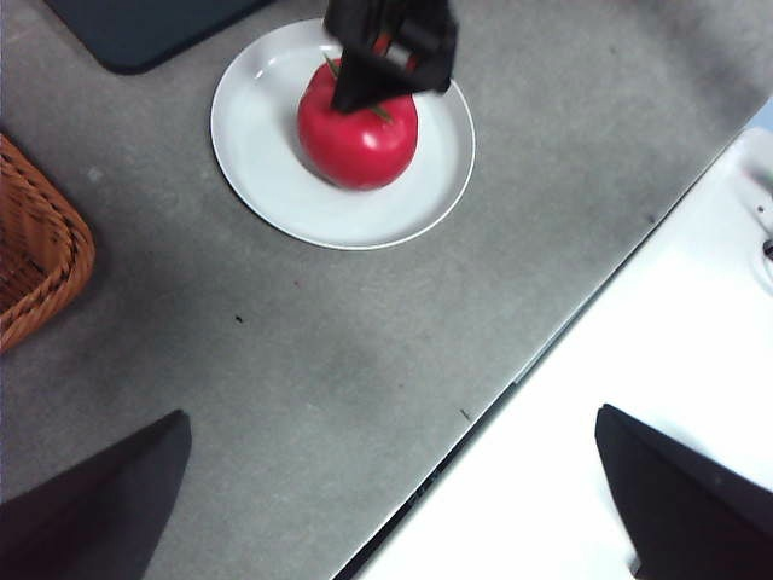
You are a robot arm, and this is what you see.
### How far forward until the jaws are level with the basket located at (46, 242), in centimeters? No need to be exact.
approximately 19 centimeters

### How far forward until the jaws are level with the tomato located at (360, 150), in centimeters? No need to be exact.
approximately 25 centimeters

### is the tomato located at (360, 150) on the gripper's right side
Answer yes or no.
no

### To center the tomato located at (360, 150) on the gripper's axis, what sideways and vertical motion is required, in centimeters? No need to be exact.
2 centimeters to the left, 3 centimeters up

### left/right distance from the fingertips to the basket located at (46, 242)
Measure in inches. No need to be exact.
8 inches to the left

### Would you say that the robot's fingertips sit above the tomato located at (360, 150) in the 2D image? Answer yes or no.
no

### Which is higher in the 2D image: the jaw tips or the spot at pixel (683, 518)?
the jaw tips

